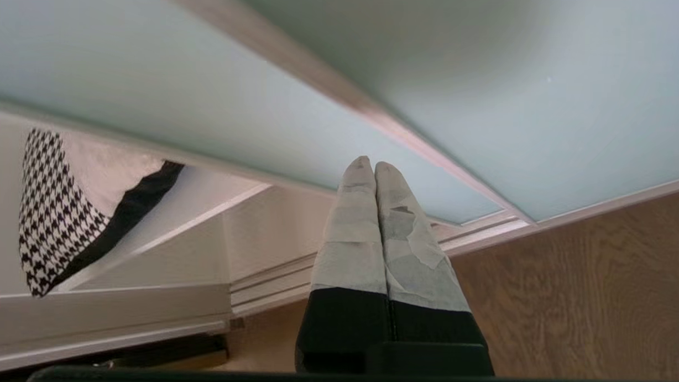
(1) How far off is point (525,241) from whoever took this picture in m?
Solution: 0.743m
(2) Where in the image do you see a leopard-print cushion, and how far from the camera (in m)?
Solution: Leopard-print cushion not found
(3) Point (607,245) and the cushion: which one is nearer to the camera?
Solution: The cushion
